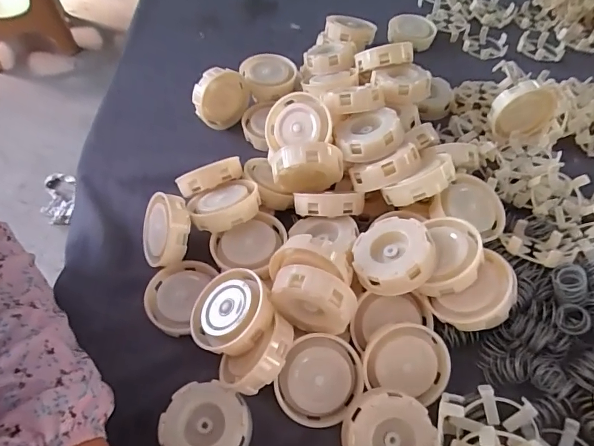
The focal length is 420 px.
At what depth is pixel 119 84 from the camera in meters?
0.600

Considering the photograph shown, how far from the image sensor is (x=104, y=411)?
11.49 inches

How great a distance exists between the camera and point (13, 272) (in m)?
0.327

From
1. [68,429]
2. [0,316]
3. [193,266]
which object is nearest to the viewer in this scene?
[68,429]

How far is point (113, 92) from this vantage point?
1.950ft

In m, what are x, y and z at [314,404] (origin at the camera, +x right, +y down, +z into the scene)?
(0.014, 0.138, 0.316)

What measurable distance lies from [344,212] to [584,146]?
0.322m

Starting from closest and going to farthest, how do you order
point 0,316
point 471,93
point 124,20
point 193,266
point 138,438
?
1. point 0,316
2. point 138,438
3. point 193,266
4. point 471,93
5. point 124,20

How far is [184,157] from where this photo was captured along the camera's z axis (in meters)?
0.465

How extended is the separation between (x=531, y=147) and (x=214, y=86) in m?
0.363

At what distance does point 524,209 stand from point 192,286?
0.349 meters

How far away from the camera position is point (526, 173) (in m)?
0.457

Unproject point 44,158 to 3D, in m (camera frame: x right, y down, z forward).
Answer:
(-0.850, -0.215, 1.449)

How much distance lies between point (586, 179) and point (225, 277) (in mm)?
371

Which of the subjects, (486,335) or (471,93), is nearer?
(486,335)

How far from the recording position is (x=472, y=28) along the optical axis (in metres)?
0.654

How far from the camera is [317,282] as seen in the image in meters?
0.312

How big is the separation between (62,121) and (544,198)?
157.9cm

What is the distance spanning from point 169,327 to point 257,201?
136 mm

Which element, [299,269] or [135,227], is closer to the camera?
[299,269]

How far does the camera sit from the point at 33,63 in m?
1.738

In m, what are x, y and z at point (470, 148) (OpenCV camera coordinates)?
(0.175, -0.074, 0.426)

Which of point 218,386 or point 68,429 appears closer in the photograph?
point 68,429
